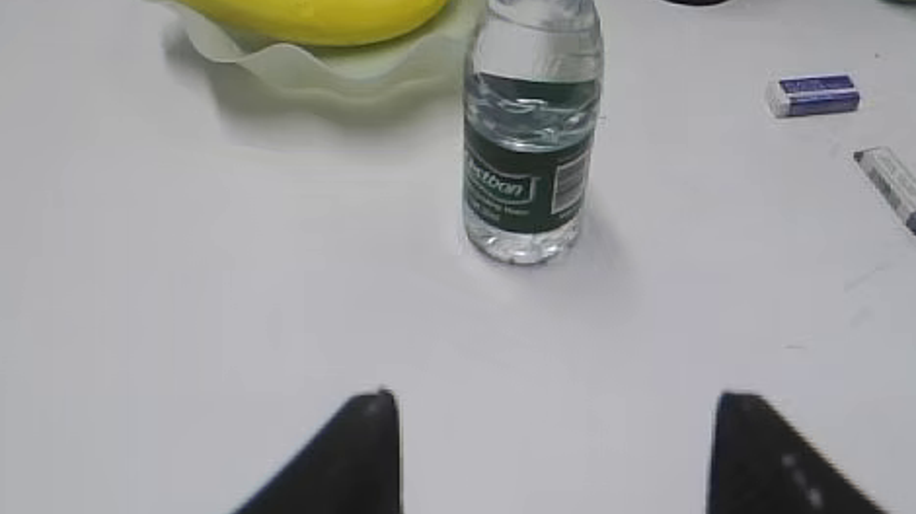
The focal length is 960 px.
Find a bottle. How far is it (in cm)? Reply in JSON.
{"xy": [534, 59], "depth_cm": 36.7}
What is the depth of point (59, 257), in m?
0.441
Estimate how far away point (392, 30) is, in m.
0.545
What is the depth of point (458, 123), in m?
0.520
